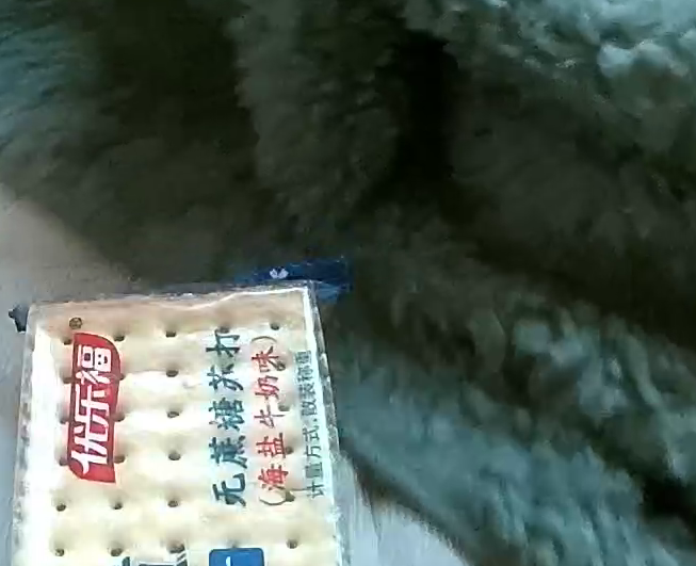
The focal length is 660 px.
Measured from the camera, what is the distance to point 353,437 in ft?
0.470

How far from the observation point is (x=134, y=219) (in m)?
0.177

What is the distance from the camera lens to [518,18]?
0.473ft

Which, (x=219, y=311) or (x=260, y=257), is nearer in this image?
(x=219, y=311)

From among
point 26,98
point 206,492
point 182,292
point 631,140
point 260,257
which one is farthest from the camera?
point 26,98

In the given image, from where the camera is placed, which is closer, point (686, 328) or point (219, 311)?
point (219, 311)

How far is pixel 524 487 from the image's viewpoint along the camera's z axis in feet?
0.458

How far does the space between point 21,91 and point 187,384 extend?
0.484 feet

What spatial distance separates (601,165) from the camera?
0.504 ft

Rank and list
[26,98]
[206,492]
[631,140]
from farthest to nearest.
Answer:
[26,98]
[631,140]
[206,492]

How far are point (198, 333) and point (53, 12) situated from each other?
0.565ft

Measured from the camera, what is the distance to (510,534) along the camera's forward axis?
0.136 meters

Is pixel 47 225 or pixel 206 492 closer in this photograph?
pixel 206 492

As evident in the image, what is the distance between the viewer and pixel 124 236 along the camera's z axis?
0.569 feet

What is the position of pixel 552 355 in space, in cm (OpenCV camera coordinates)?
(4.9, 1.5, 15.0)

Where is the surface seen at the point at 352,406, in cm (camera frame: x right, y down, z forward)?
(0.1, 2.8, 14.8)

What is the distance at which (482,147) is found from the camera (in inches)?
6.97

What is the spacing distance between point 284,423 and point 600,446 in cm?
7.7

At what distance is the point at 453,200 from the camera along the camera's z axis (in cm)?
18.0

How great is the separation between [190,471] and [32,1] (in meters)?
0.204

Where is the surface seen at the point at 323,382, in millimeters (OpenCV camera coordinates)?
(-4, 18, 117)

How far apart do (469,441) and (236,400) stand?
0.061 metres

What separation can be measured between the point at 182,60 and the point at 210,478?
0.159 metres
